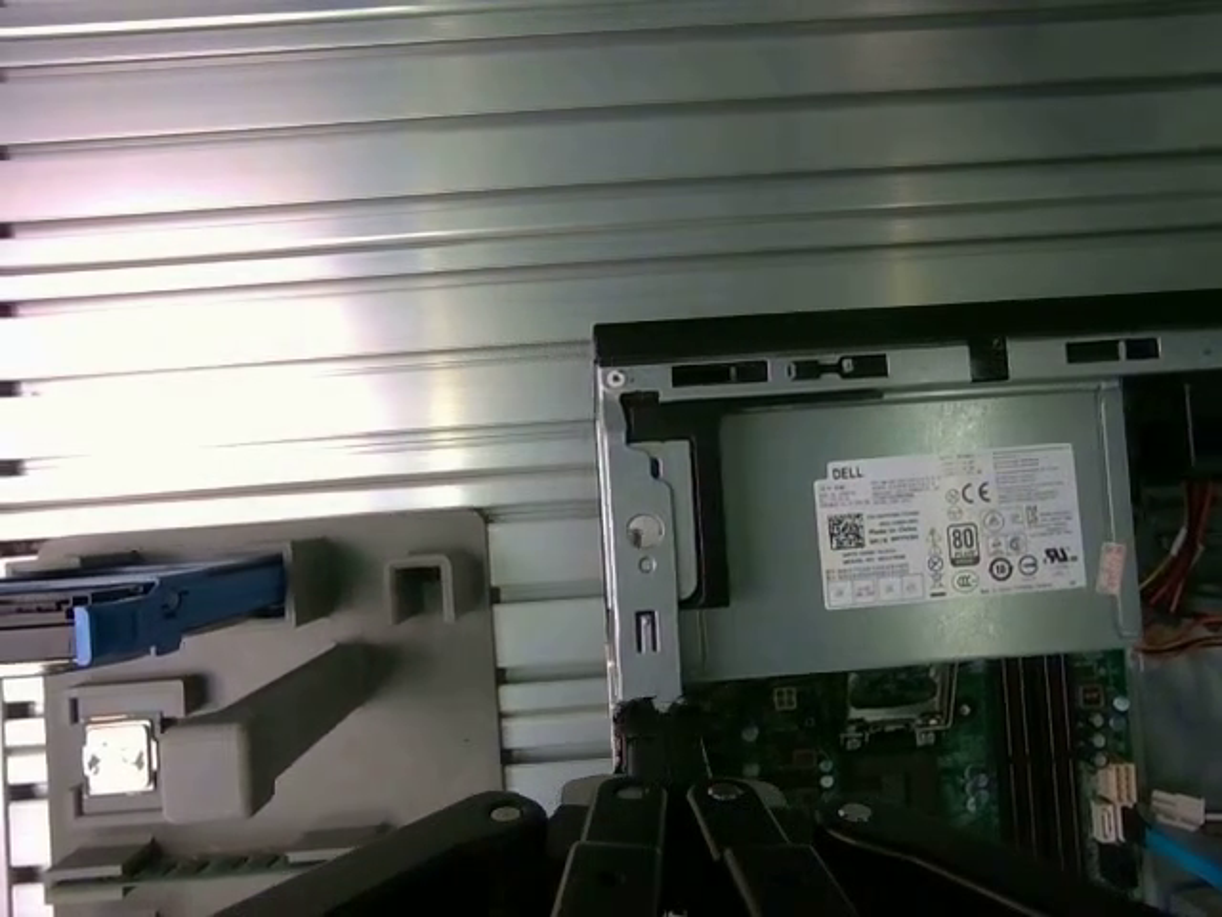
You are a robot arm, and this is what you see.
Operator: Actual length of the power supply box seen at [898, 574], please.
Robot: 4.6 inches
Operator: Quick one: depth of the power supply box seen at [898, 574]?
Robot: 8.5 inches
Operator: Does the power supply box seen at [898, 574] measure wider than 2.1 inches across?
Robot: yes
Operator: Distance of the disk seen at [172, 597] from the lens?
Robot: 9.5 inches
